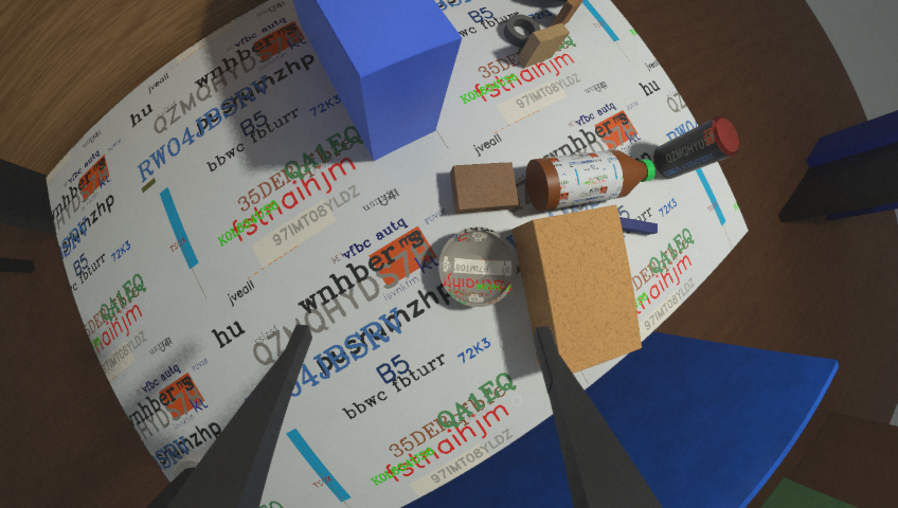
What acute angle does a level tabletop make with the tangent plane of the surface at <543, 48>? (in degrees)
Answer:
90
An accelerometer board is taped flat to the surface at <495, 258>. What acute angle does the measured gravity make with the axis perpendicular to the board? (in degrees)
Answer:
38
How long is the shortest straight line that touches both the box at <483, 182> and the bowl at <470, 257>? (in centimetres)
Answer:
2
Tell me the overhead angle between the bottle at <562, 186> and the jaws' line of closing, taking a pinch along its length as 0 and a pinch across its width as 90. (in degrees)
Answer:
12
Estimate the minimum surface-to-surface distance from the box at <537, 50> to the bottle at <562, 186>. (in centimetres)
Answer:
14
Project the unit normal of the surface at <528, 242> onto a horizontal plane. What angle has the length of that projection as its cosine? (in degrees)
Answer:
0
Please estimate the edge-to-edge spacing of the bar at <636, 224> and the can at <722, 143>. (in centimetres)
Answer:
8
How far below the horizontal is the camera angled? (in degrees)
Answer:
81
